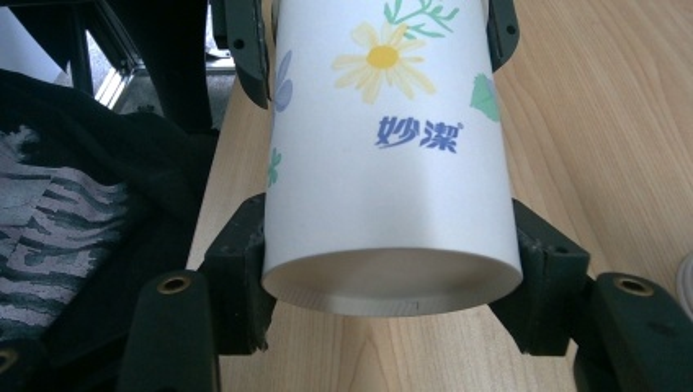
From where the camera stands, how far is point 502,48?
10.0 cm

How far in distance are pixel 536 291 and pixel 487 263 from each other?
1.4cm

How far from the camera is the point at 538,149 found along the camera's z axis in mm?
235

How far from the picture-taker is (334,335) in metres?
0.17

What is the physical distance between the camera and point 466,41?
0.08m

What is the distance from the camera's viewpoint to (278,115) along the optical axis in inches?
3.13

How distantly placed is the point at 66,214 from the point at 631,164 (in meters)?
0.38

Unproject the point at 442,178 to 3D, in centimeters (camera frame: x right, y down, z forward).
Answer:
(1.7, -0.3, 6.4)

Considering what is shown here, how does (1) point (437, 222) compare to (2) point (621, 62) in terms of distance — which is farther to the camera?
(2) point (621, 62)

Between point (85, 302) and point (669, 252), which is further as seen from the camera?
point (85, 302)

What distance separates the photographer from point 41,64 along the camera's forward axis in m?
1.08

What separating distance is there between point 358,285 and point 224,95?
1.27 m

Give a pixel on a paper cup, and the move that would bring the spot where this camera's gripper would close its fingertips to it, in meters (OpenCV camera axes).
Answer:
(393, 164), offset (0.000, -0.012, -0.049)

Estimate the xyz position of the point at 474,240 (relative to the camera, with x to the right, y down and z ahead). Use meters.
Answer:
(0.023, 0.008, 0.064)

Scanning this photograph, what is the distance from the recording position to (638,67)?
0.28 metres

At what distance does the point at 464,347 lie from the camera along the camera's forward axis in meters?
0.17

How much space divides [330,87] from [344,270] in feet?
0.12
